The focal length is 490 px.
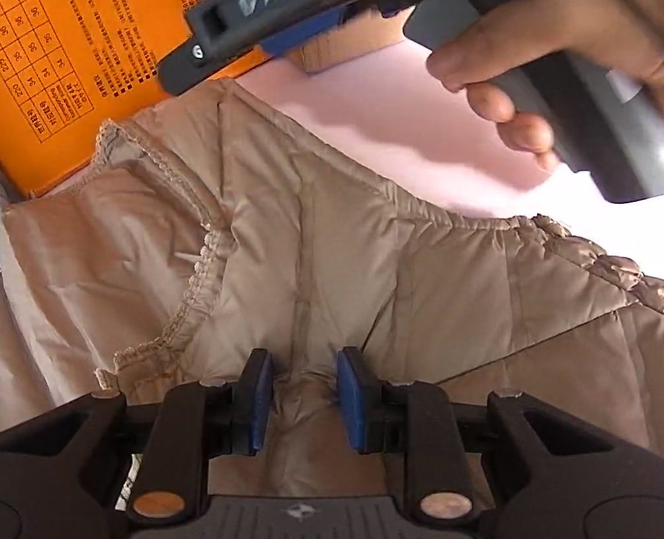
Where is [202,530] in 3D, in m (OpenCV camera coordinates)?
(-0.016, 0.034, 0.055)

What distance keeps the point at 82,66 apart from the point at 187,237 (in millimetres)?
156

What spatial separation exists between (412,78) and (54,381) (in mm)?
236

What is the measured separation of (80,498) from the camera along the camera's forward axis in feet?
0.19

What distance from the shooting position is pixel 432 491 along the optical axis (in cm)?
6.5

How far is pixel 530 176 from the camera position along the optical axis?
204mm

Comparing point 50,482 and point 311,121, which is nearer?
point 50,482

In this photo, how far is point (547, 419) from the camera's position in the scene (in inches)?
3.41

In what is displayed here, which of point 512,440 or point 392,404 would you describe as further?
point 392,404

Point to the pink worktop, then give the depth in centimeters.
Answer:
(366, 114), 24.8 centimeters

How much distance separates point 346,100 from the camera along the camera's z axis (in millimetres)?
257

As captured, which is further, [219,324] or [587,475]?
[219,324]

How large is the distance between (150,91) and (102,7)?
0.215ft

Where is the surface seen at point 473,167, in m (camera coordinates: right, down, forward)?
(0.064, -0.046, 0.213)

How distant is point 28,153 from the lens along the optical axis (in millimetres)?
258

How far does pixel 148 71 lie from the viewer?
274 millimetres

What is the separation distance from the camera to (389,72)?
10.59 inches

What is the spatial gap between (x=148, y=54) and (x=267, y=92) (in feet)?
0.27
